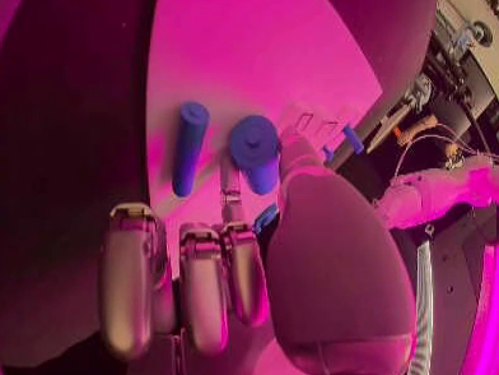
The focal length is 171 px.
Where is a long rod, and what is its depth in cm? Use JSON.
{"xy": [190, 147], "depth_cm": 7.9}
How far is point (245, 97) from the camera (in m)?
0.106
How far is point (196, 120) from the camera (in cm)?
7.2
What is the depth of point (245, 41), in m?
0.075
